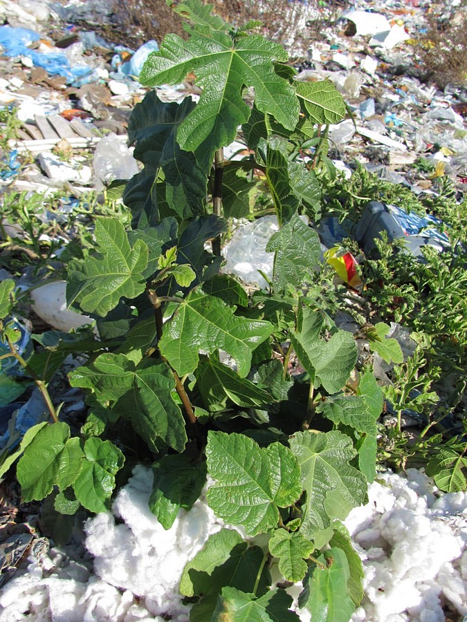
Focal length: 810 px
- ok so the blue plastic bag near 139,59 and the brown stem near 178,381, which one is further away from the camera in this shot
Use a full sentence.
- For the blue plastic bag near 139,59 versus the brown stem near 178,381, the deeper object is the blue plastic bag.
- ok so the spot at 93,114 and the spot at 315,480, which one is further away from the camera in this shot
Use a full sentence.
- For the spot at 93,114 versus the spot at 315,480, the deeper object is the spot at 93,114.
- Camera distance of the spot at 261,90? Use a full sentence.
- In this image, the depth of the spot at 261,90 is roughly 1.30 meters.
